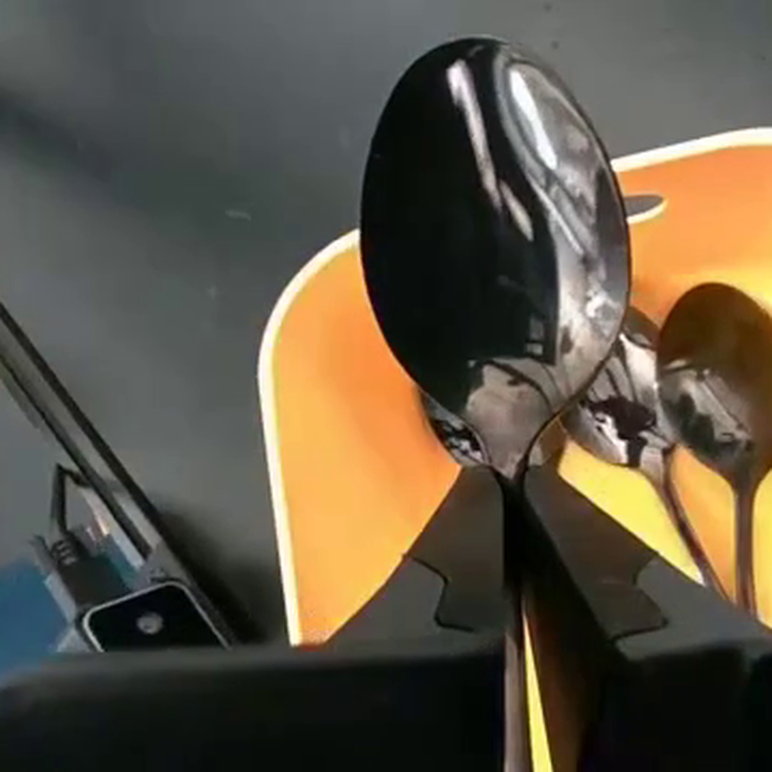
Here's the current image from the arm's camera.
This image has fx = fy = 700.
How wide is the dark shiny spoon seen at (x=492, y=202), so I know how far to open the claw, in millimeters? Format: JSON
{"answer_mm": 43}

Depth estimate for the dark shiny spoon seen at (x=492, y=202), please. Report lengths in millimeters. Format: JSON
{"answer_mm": 106}

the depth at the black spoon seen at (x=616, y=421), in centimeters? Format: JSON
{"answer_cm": 19.5}

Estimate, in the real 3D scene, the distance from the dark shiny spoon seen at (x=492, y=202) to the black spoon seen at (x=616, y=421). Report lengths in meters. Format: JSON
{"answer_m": 0.104}

